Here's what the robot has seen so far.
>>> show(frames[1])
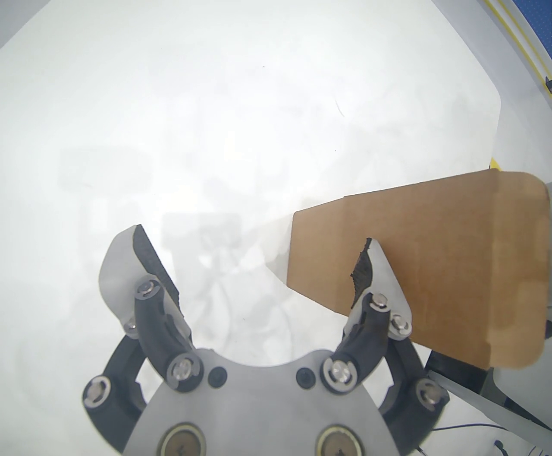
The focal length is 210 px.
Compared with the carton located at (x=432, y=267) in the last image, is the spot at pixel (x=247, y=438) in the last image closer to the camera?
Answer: Yes.
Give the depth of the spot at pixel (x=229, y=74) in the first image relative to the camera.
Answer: 21 cm.
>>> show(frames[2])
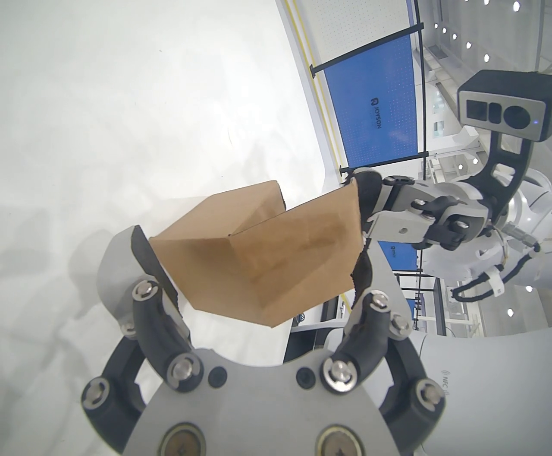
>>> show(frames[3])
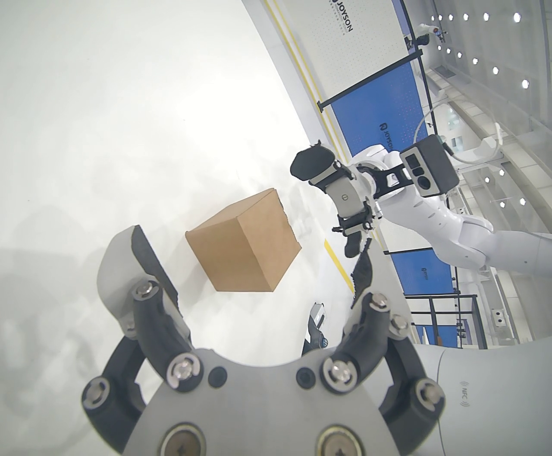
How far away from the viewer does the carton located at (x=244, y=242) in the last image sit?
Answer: 18 cm.
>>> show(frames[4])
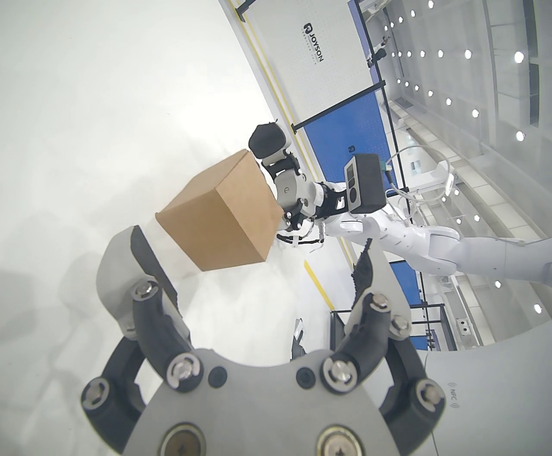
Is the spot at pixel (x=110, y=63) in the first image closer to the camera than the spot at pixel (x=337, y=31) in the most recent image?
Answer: Yes.
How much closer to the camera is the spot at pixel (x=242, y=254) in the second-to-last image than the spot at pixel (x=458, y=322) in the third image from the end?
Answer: 379 cm.
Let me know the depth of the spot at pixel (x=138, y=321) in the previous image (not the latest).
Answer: 7 cm.
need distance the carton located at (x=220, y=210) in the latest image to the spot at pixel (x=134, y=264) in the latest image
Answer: 9 cm.
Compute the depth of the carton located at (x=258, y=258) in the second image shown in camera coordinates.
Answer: 11 cm.
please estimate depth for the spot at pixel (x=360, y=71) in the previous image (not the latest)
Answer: 227 cm.
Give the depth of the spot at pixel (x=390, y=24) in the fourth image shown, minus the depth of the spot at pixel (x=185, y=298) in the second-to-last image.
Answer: 442 cm.
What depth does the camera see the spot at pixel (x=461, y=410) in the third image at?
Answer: 28 cm.
